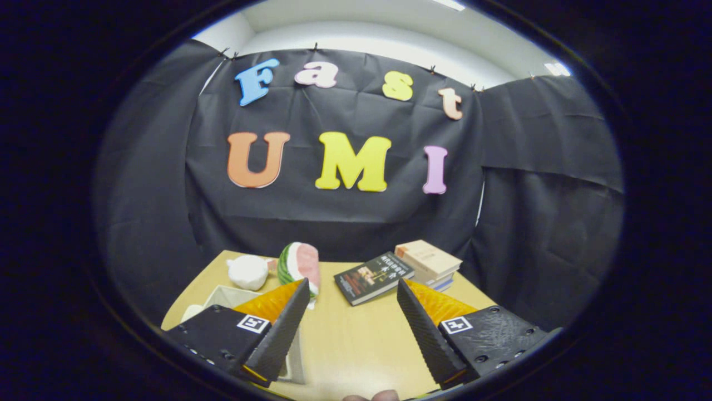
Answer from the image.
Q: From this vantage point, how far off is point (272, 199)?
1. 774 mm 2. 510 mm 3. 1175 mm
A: 1
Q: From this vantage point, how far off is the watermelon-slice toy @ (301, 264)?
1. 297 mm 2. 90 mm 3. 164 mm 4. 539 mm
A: 4
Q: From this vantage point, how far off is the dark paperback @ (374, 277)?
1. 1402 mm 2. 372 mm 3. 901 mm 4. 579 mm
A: 4
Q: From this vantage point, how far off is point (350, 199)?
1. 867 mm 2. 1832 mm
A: 1
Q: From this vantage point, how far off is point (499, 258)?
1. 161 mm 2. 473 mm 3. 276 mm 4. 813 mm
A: 4
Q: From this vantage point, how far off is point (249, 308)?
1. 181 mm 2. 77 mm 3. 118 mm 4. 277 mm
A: 2
